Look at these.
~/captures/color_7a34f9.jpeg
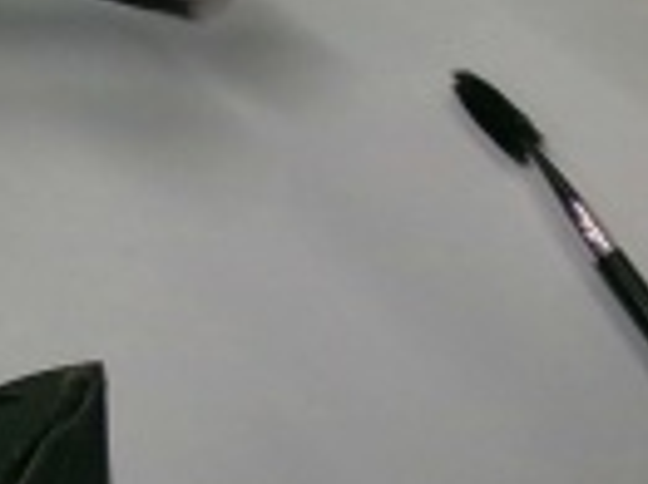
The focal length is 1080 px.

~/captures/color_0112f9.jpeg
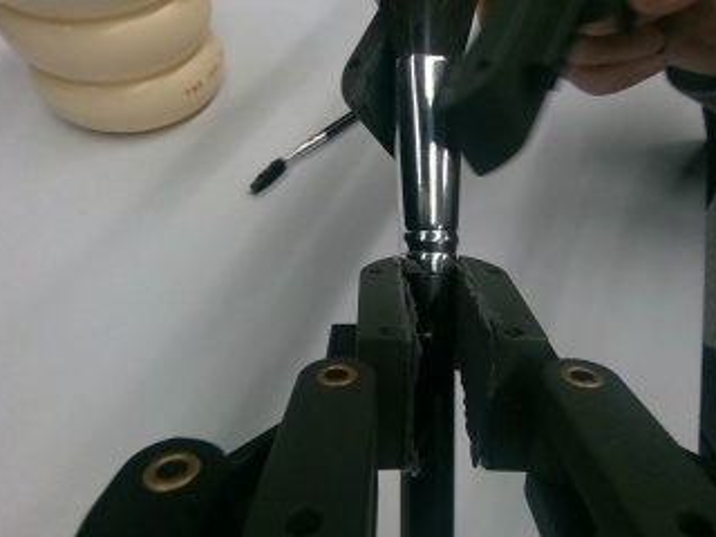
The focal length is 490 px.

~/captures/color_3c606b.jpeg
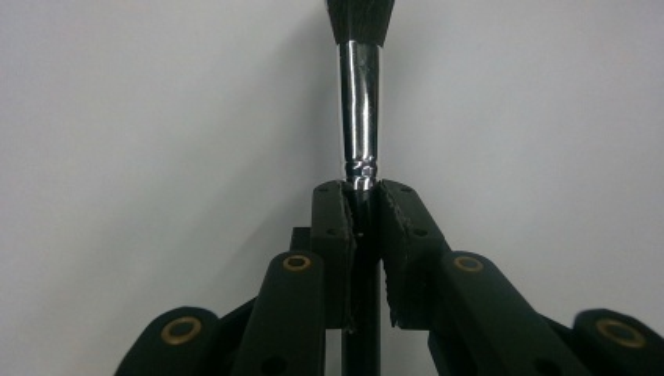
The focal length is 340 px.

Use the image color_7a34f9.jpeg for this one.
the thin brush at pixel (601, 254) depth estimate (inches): 7.7
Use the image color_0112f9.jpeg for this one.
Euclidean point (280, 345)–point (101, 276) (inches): 3.6
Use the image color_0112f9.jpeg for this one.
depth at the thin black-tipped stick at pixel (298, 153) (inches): 10.8
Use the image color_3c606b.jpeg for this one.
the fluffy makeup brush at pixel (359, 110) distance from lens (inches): 3.5
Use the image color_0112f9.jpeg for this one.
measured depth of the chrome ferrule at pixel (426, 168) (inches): 3.7
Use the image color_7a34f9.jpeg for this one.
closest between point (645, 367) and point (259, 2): point (645, 367)
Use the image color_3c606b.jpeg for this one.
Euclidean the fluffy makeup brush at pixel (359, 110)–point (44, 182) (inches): 5.6
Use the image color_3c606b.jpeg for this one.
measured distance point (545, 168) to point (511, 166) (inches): 0.5
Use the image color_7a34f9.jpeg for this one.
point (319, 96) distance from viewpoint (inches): 9.3
